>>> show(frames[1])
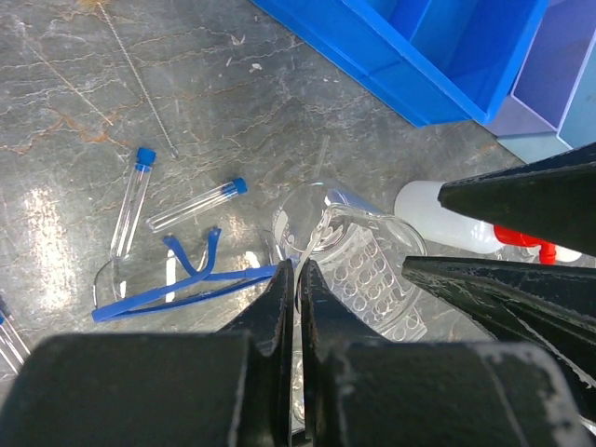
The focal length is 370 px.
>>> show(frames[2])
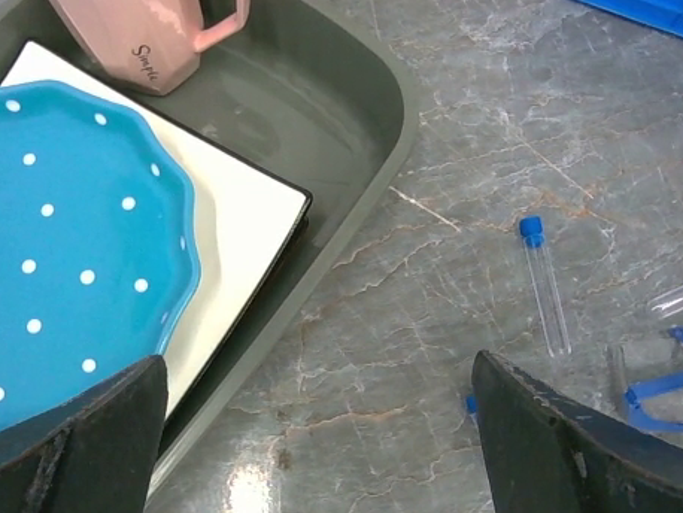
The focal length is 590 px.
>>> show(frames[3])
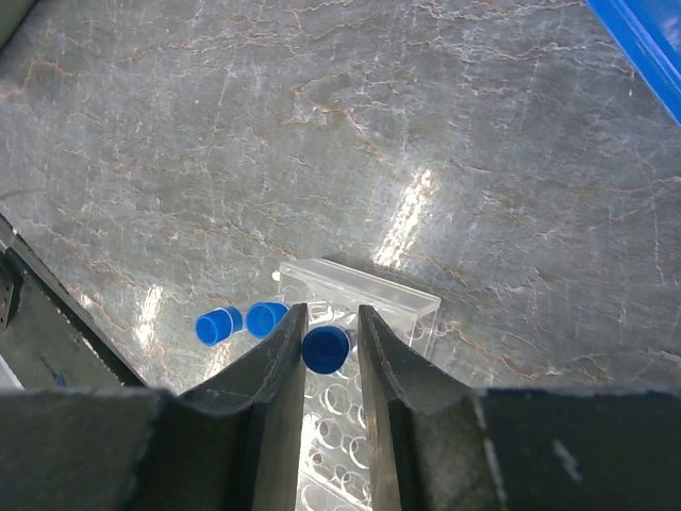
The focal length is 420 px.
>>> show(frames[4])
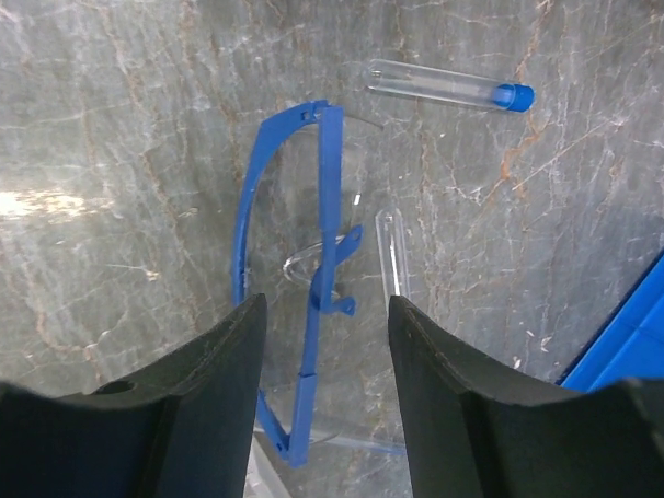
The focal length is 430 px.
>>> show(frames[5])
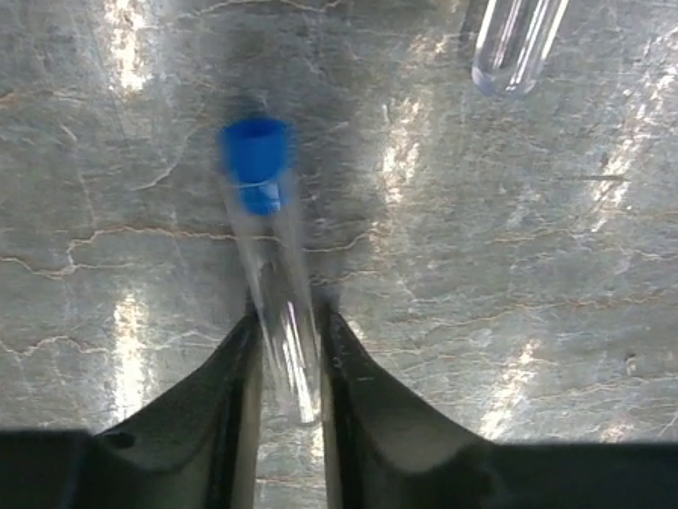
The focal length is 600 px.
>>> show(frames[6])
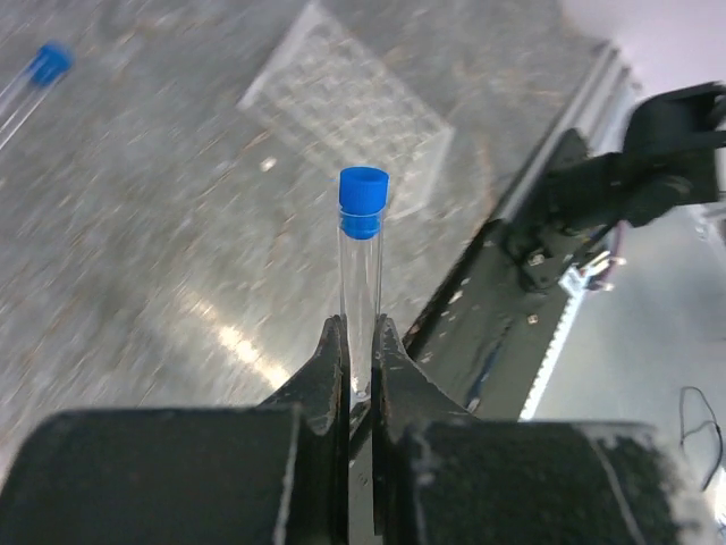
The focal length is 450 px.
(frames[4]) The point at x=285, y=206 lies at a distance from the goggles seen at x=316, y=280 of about 40 millimetres.
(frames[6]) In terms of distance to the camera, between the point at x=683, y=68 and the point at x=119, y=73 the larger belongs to the point at x=683, y=68.
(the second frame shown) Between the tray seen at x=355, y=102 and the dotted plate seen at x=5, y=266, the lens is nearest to the dotted plate.
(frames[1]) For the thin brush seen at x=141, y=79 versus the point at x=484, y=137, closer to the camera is the thin brush seen at x=141, y=79.
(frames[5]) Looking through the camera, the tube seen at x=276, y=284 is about 141 millimetres away.
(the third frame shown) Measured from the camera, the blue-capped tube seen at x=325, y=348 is 136 millimetres away.
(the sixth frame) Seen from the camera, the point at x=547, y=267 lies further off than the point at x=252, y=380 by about 153 millimetres.
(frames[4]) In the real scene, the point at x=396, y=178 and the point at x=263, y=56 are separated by 82 millimetres, point to point.
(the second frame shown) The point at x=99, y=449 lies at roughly 101 millimetres from the camera.
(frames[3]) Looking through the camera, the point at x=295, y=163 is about 245 millimetres away.
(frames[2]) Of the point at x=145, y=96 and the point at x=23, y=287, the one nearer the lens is the point at x=23, y=287.
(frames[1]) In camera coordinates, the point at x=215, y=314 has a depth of 320 millimetres.
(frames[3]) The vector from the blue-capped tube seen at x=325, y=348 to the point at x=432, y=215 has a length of 99 millimetres.
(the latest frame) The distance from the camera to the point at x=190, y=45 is 267 millimetres.
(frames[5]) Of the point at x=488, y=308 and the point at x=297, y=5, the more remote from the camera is the point at x=488, y=308.
